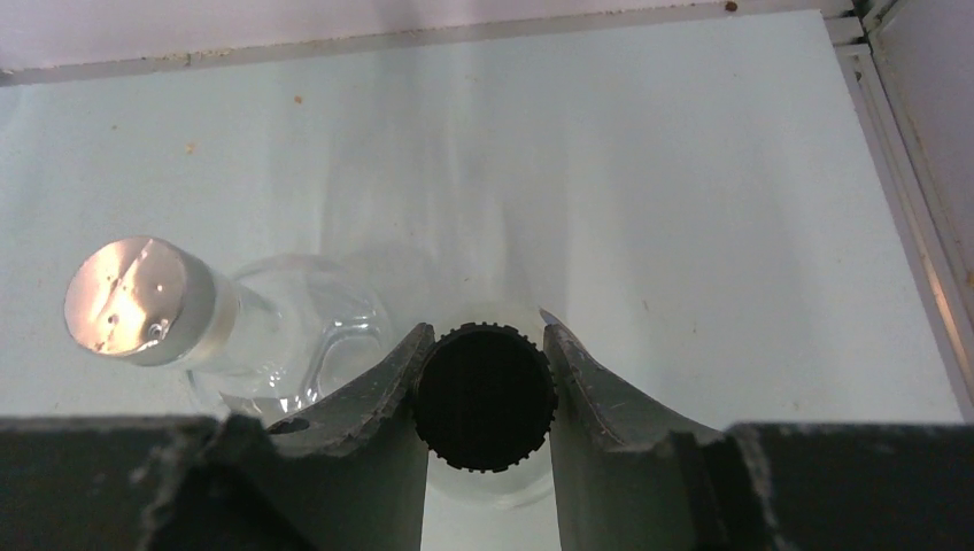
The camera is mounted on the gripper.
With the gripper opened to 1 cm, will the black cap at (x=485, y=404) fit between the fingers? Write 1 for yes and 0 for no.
0

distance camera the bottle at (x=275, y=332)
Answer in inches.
Approximately 7.2 in

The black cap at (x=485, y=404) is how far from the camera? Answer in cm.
Approximately 9.7 cm

